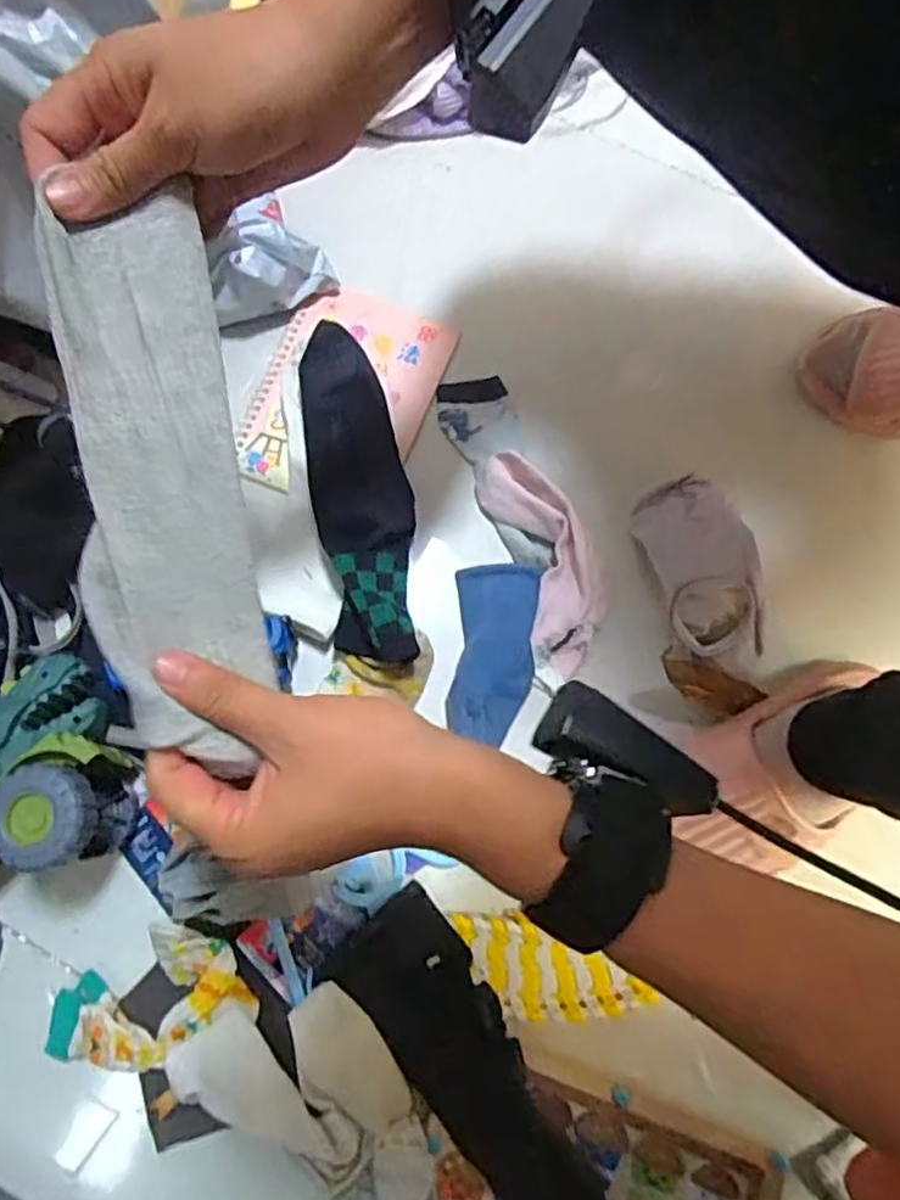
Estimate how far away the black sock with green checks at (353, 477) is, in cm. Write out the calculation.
Edge pixels: (333, 323), (392, 676)
True size ~ 26.1 cm
Size in pixels = sqrt((392 - 333)**2 + (676 - 323)**2) = 358 px
Focal length ~ 730 px
Depth = focal length * true size / size in pixels = 730 * 26.1 / 358 = 53.2 cm
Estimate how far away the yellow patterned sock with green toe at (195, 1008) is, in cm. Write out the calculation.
Edge pixels: (48, 1052), (236, 957)
True size ~ 13.4 cm
Size in pixels = sqrt((236 - 48)**2 + (1052 - 957)**2) = 211 px
Depth = focal length * true size / size in pixels = 730 * 13.4 / 211 = 46.4 cm
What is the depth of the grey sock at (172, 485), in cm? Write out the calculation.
Edge pixels: (135, 208), (229, 777)
True size ~ 22.8 cm
Size in pixels = sqrt((229 - 135)**2 + (777 - 208)**2) = 577 px
Depth = focal length * true size / size in pixels = 730 * 22.8 / 577 = 28.8 cm
